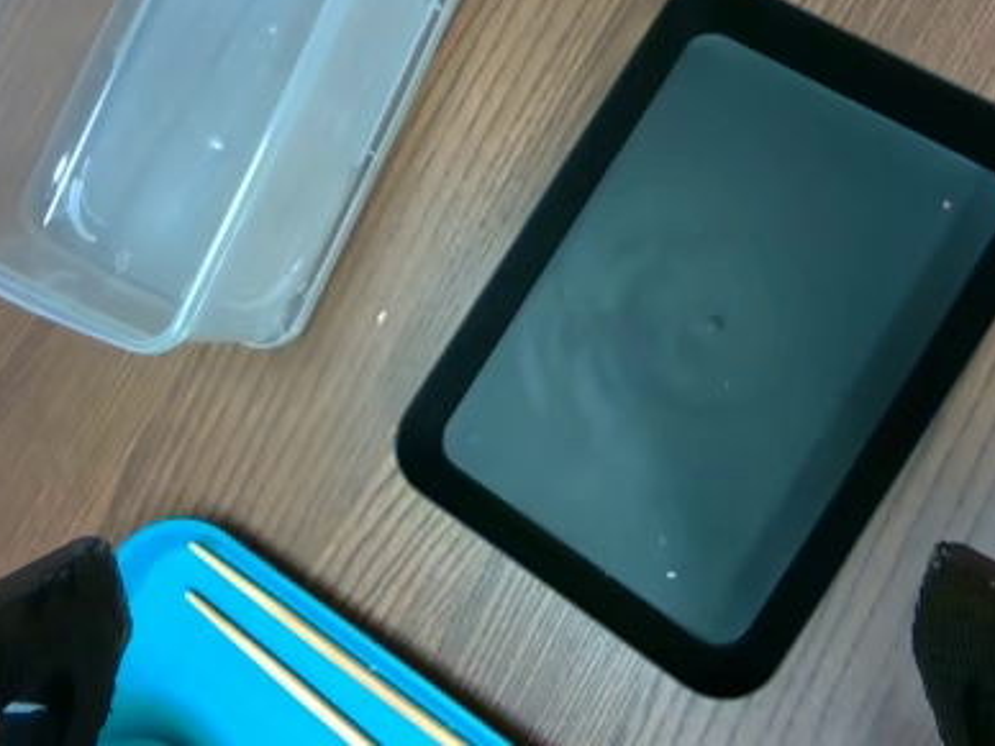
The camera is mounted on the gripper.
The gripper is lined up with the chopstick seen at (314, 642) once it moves 9.9 centimetres to the left and 25.4 centimetres down.
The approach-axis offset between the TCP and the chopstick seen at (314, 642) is 22.0 centimetres.
